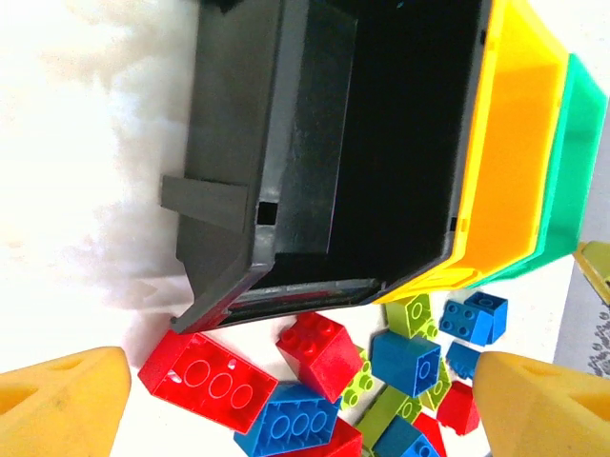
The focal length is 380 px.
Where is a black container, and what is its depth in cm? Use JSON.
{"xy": [316, 195], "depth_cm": 22.4}
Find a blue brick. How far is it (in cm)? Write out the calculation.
Location: (405, 362)
Opposite edges: (400, 390), (408, 339)
Apparent size = √((408 − 400)² + (390 − 339)²) = 52 px
True size ≈ 3.6 cm
Depth = focal length × true size ÷ apparent size = 380 × 3.6 ÷ 52 = 26.3 cm
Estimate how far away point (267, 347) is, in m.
0.224
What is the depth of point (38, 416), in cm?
6.3
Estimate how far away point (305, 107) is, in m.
0.208
